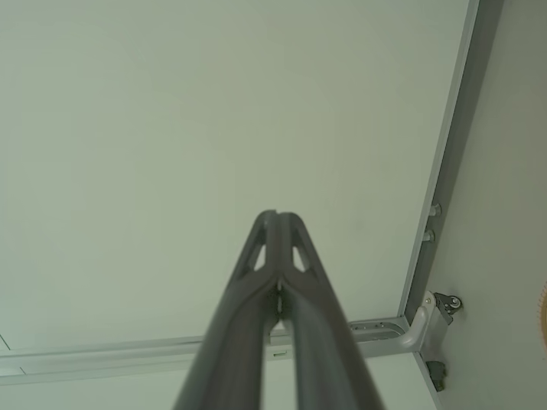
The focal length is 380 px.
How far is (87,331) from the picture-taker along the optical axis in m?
1.131

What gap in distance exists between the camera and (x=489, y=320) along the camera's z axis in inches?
33.18

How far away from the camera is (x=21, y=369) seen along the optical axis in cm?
109.4

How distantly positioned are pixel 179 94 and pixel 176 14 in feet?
0.474

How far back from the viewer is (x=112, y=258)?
0.975 m

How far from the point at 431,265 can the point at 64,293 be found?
1.070m

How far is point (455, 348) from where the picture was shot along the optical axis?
3.276 feet

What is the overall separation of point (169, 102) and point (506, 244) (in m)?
0.759

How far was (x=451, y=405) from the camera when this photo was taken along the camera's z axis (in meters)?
1.029

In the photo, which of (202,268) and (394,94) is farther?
(202,268)

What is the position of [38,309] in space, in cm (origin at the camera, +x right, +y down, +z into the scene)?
(-69.1, 30.7, 106.3)

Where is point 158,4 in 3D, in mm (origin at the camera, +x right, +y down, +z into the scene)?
(-205, -360, 674)

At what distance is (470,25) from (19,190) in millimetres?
1022

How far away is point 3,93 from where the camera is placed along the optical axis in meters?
0.728

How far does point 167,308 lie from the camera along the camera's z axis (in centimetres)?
109.8

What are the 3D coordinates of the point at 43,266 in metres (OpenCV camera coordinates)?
(-0.614, 0.164, 0.975)

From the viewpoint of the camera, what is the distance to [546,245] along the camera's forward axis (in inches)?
26.26

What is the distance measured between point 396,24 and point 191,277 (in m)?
0.781

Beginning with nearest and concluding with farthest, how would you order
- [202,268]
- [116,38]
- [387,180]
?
[116,38] < [387,180] < [202,268]

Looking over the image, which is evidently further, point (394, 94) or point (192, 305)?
point (192, 305)

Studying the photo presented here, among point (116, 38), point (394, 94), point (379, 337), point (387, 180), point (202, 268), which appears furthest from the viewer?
point (379, 337)

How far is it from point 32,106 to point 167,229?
1.287 ft
